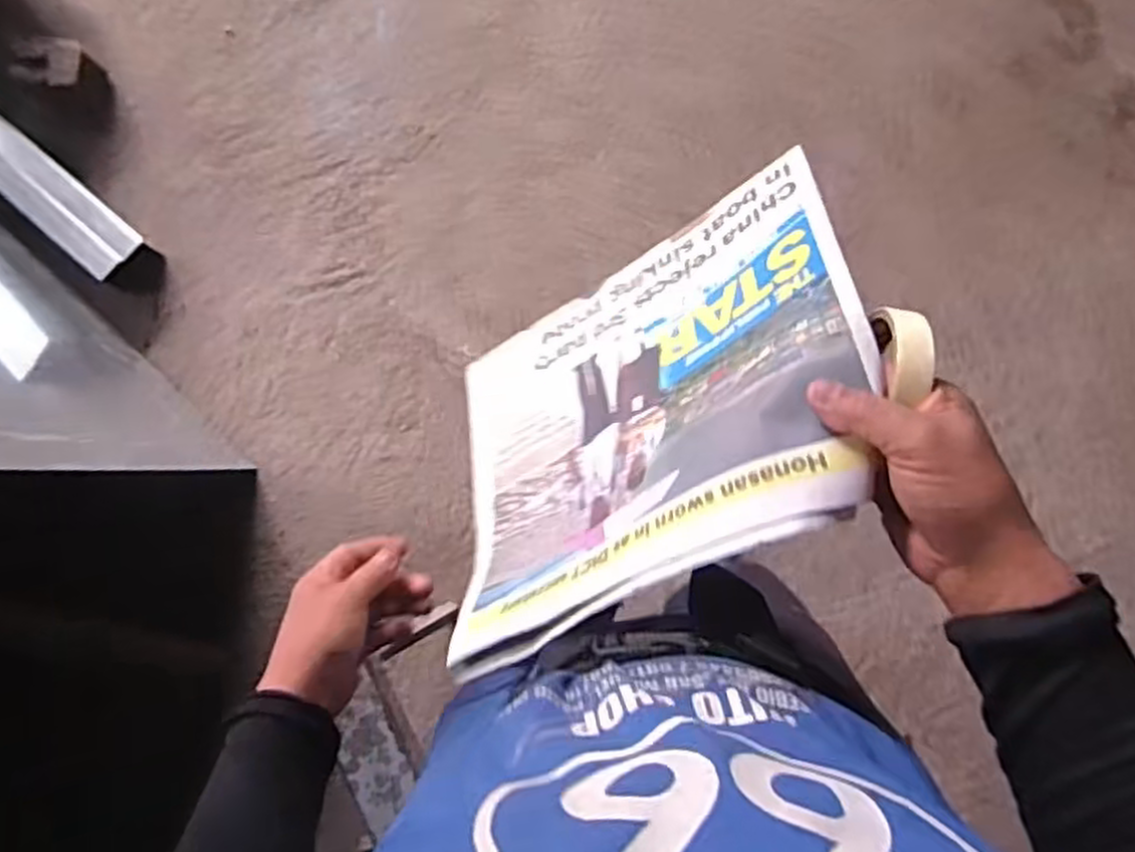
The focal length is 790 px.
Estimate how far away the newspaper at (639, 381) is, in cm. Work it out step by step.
Edges: (799, 148), (455, 677)
Real span ≈ 41.8 cm
Span in the image = √((799 − 455)² + (677 − 148)²) = 631 px
Depth = focal length × real span ÷ span in the image = 790 × 41.8 ÷ 631 = 52.3 cm
